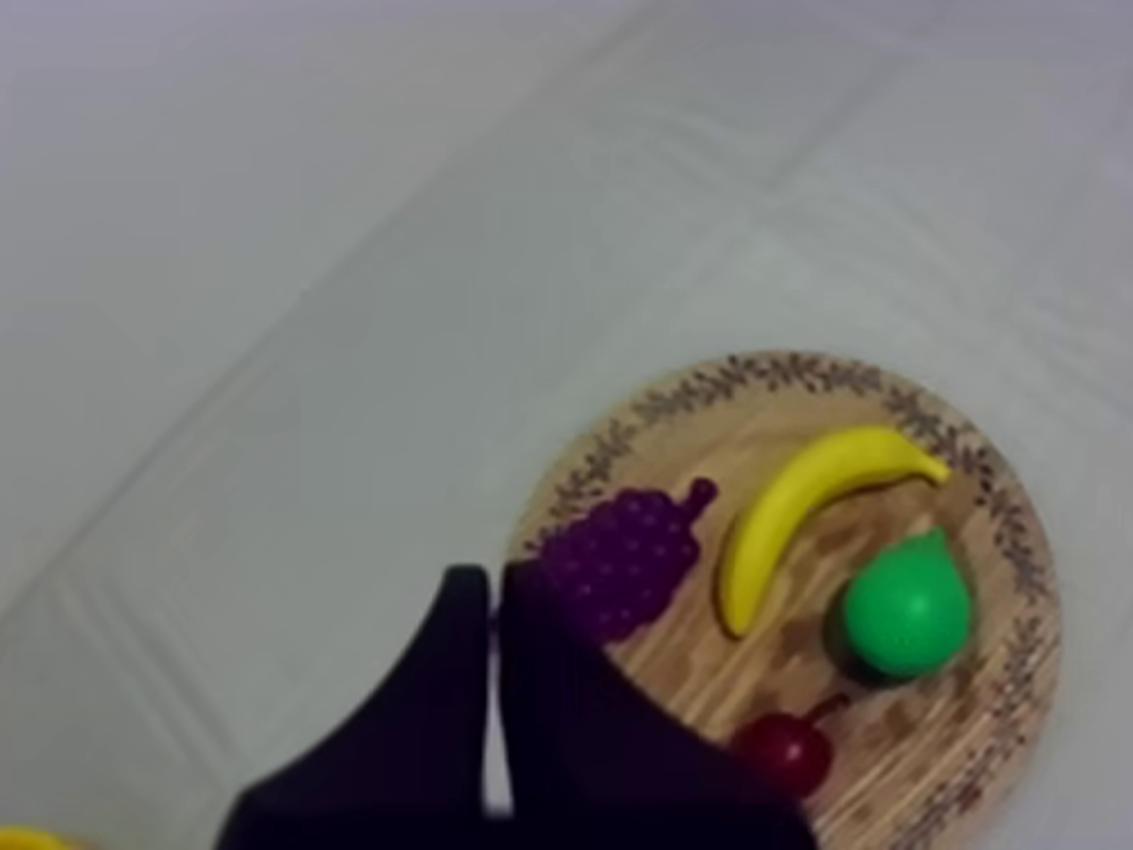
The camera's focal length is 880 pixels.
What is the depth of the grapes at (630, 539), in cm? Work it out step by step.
Physical size ≈ 6.7 cm
Edges: (605, 499), (670, 600)
Apparent size = √((670 − 605)² + (600 − 499)²) = 120 px
Distance from the camera = focal length × physical size ÷ apparent size = 880 × 6.7 ÷ 120 = 49.1 cm
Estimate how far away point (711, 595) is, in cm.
48.3
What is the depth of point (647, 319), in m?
0.569
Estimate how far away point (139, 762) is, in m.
0.504
